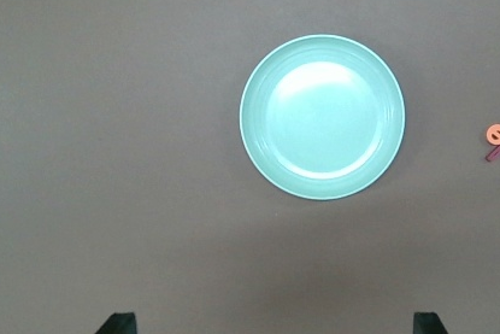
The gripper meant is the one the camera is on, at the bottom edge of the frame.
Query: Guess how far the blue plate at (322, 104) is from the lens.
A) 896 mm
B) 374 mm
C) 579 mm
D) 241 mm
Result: C)
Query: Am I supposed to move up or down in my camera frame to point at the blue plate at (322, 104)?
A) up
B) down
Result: A)
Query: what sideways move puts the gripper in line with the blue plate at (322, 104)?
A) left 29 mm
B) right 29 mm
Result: B)
